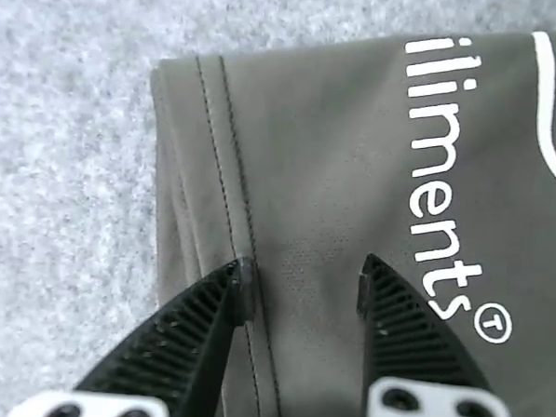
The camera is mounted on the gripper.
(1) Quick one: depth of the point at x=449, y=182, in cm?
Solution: Its depth is about 12 cm.
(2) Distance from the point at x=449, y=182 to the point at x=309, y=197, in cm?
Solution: Roughly 4 cm.
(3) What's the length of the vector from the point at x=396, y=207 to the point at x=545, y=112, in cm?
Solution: Looks like 5 cm.
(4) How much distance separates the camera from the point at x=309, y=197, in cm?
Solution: Its depth is about 13 cm.
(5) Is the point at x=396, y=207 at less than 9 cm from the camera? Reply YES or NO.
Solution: NO.
